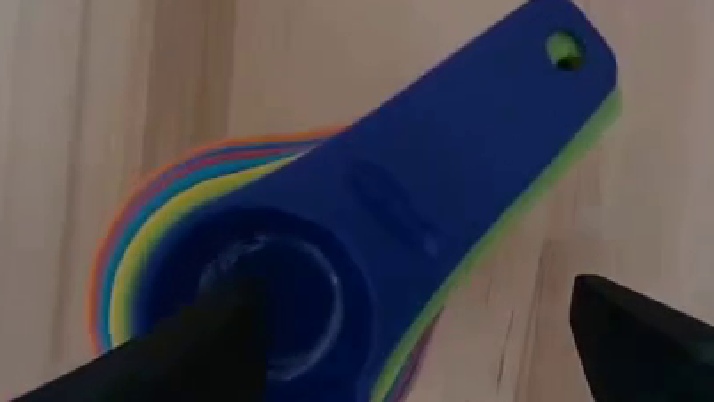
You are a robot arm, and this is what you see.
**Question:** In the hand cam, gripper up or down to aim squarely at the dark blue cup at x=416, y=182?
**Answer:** Up, toward the dark blue cup at x=416, y=182.

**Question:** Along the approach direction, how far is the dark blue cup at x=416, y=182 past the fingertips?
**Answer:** 0.021 m more.

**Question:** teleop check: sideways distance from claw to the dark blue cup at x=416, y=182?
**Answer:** Looks like 0.003 m to the left.

